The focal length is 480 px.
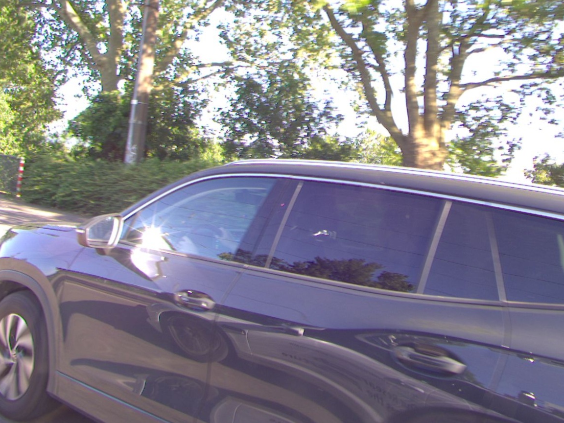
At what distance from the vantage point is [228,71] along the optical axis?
18.2m

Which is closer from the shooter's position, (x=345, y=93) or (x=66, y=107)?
(x=345, y=93)

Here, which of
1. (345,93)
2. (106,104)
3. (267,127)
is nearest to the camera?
(267,127)

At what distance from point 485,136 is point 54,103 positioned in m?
18.5

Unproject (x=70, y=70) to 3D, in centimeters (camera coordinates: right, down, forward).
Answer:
(-1012, -661, 2470)

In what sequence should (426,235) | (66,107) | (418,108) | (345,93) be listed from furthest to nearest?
1. (66,107)
2. (345,93)
3. (418,108)
4. (426,235)

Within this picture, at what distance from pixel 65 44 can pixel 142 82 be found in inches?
464

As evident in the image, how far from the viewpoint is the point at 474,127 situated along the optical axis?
12.9m

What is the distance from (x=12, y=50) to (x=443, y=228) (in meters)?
22.2

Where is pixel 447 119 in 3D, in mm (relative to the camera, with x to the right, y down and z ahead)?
(3954, -2114, 11060)

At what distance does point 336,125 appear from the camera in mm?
14361

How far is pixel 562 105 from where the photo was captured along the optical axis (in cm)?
824

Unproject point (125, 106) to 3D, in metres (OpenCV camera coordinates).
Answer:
(-4.51, -2.95, 14.71)

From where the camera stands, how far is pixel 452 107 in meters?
11.2

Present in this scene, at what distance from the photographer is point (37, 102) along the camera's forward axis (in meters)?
22.8

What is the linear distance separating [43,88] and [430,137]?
18.9m

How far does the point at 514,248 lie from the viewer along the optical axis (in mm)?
2296

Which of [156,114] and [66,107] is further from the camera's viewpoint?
[66,107]

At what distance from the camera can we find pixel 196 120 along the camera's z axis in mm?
17031

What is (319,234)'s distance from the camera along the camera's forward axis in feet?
12.1

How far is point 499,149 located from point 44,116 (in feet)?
62.0

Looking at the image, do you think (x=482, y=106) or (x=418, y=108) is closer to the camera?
(x=418, y=108)

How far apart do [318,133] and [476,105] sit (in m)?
5.19
